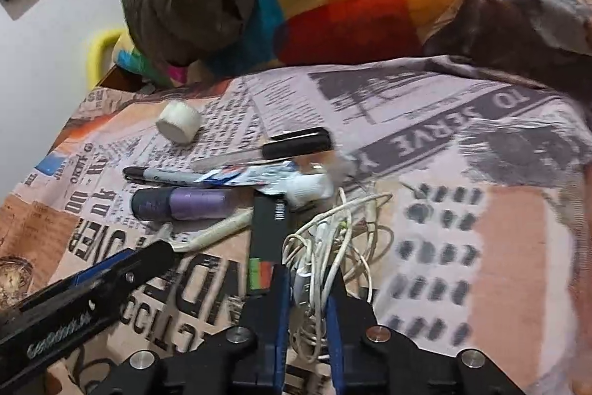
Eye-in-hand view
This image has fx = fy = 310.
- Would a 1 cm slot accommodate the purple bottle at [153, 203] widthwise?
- No.
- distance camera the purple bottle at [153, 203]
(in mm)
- Approximately 203 mm.
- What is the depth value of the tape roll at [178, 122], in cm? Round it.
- Approximately 24 cm.
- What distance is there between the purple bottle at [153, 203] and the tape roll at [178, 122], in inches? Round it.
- Approximately 3 in.
